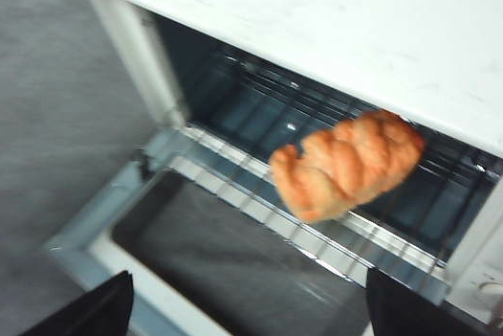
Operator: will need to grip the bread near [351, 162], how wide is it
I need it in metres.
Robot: 0.057 metres
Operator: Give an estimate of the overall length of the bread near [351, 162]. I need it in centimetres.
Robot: 10.3 centimetres
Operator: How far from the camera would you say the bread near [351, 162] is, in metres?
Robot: 0.289 metres
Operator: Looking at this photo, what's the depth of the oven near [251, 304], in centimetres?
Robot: 37.0 centimetres
